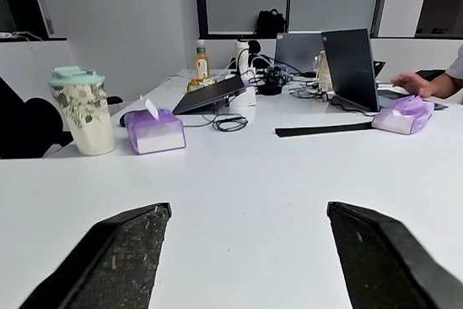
will need to grip the purple tissue box, how wide is it
[cm] Tell me briefly.
Answer: Close to 10.4 centimeters.
Work out how far the black strip is from the camera's viewpoint. [cm] Answer in a sentence.
Answer: I'd estimate 64.4 centimeters.
Depth to the soft purple tissue pack, please. [cm] Tell me briefly.
Answer: About 61.6 centimeters from the camera.
Which one is more in the foreground, the small bottle or the purple tissue box? Tell me briefly.
Answer: Closer: the purple tissue box
Estimate the true distance between the black strip @ x=321, y=130 and the soft purple tissue pack @ x=402, y=114. [cm] Answer in a sentence.
Answer: They're about 18.9 centimeters apart.
